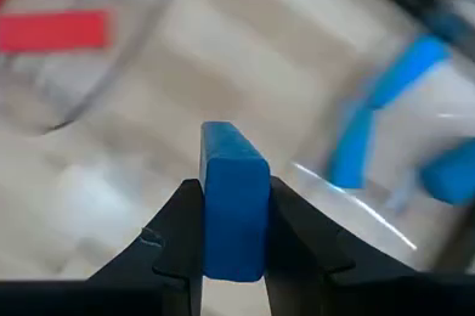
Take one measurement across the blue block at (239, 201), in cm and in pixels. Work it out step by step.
True size: about 1.5 cm
Edges: (204, 201), (267, 201)
Size in the image = 267 - 204 = 63 px
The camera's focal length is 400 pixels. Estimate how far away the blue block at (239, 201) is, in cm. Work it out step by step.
Depth = focal length * true size / size in the image = 400 * 1.5 / 63 = 9.5 cm
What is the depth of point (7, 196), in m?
0.332
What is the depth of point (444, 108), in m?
0.355
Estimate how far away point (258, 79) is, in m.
0.344
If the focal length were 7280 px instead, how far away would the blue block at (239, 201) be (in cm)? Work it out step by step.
Depth = focal length * true size / size in the image = 7280 * 1.5 / 63 = 173.3 cm
